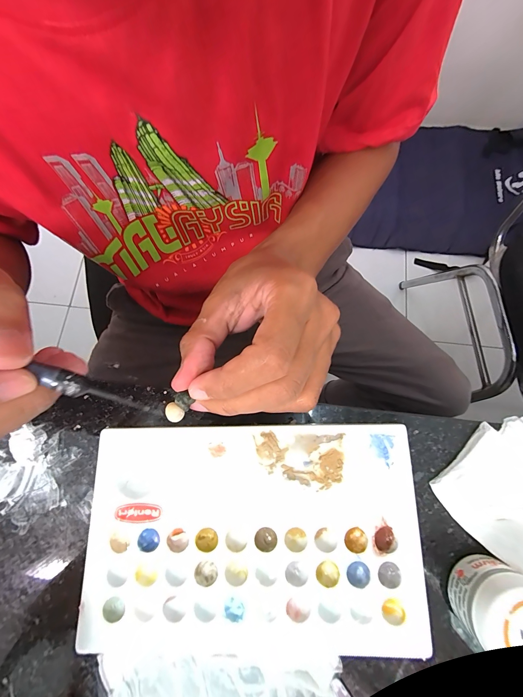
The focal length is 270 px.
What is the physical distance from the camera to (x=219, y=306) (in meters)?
0.155

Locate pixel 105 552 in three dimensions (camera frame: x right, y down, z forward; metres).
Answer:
(-0.073, 0.096, 0.128)

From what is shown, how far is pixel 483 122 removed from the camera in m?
1.087

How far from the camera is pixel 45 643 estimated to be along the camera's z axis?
0.129 m

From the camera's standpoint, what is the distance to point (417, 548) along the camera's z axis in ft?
0.404

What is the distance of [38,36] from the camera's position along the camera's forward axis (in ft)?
0.414

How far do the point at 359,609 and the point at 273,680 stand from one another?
2.00 inches

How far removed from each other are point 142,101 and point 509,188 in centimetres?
140.1

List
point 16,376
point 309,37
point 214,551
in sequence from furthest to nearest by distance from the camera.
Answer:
1. point 309,37
2. point 214,551
3. point 16,376

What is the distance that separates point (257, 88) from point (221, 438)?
21.0 cm

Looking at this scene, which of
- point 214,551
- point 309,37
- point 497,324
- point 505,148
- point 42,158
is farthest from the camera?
point 505,148

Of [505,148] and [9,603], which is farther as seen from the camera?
[505,148]

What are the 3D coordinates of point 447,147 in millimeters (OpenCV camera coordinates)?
(776, -841, 1145)

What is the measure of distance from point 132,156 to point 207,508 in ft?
0.742

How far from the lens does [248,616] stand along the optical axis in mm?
121

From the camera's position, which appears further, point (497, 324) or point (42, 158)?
point (497, 324)

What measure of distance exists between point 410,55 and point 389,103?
29mm

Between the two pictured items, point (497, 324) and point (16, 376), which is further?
point (497, 324)

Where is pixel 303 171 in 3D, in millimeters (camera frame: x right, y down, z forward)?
(36, -151, 234)

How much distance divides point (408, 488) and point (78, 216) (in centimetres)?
30.3

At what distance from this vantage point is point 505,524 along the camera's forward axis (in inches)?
5.19

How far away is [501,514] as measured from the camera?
13.3 cm

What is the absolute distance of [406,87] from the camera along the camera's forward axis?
220mm
